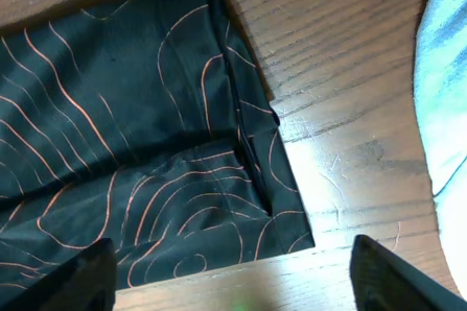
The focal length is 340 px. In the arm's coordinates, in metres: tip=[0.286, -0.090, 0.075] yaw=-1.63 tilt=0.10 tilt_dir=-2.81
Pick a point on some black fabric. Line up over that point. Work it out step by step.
Black fabric: at (89, 130)
Going straight down, the gripper lands at: (225, 130)
Gap right in the image ≈ -0.070 m
Gap up in the image ≈ -0.004 m
Image right, in the arm's axes = (cos(yaw), sin(yaw)) = (cos(-1.63), sin(-1.63)) = (-0.059, -0.998)
Image up, in the arm's axes = (-sin(yaw), cos(yaw)) = (0.998, -0.059)
Move = gap right × image right + gap up × image up = -0.070 × (-0.059, -0.998) + (-0.004) × (0.998, -0.059) = (0.000, 0.070) m
New position = tip + move = (0.286, -0.090) + (0.000, 0.070) = (0.286, -0.020) m
Distance to move = √(0.000² + 0.070²) = 0.070 m
Already lined up (within 0.02 m)? 0.070 ≥ 0.02, so no
